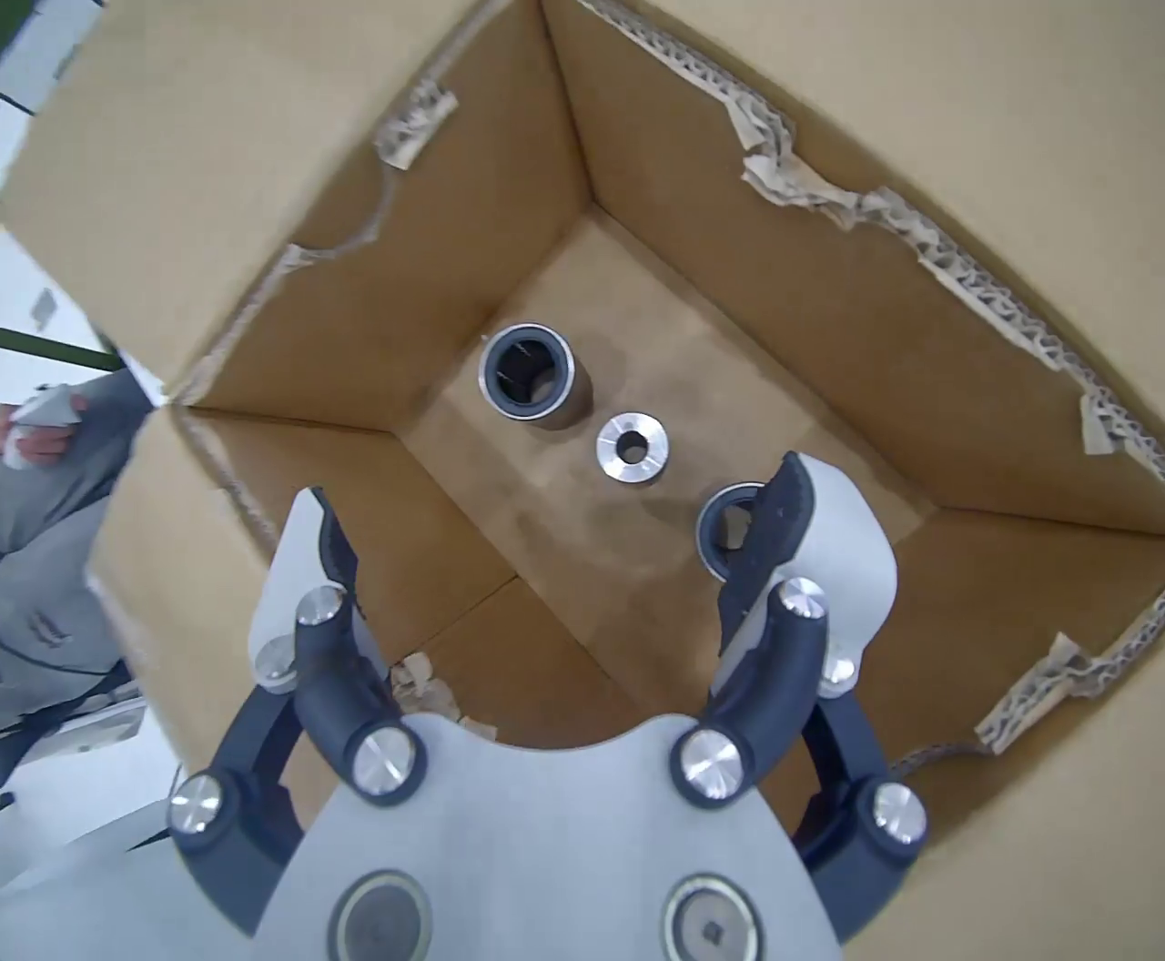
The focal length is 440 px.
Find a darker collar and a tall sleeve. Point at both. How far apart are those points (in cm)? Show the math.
Darker collar: at (704, 537), depth ≈ 20.8 cm
Tall sleeve: at (559, 404), depth ≈ 22.2 cm
Offset in the image plane ≈ 9.7 cm
Depth offset = 22.2 - 20.8 = 1.4 cm
Straight-line distance = √(offset in the image plane² + depth offset²) = √(9.7² + 1.4²) = 9.8 cm
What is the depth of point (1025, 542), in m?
0.16
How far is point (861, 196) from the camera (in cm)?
12.3
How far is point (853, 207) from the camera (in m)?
0.12
